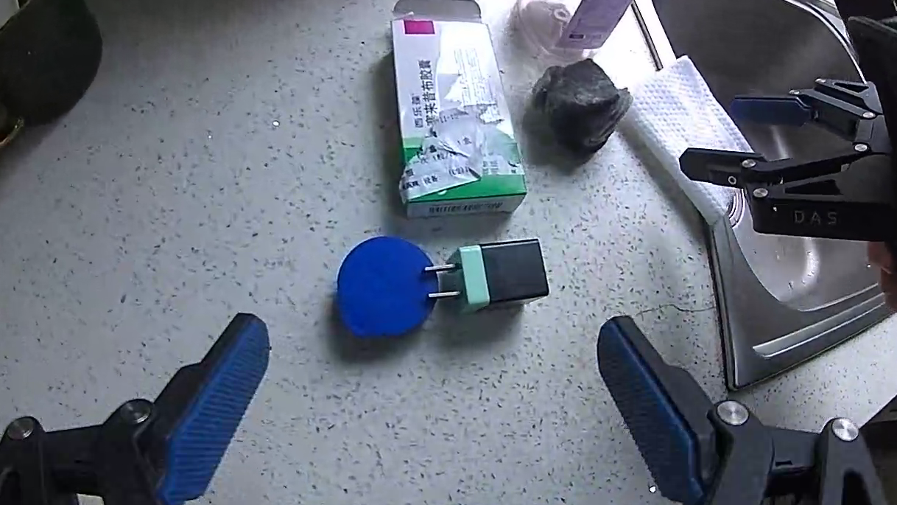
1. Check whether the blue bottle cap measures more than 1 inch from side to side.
yes
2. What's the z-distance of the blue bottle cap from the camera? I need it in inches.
Looking through the camera, the blue bottle cap is about 8 inches away.
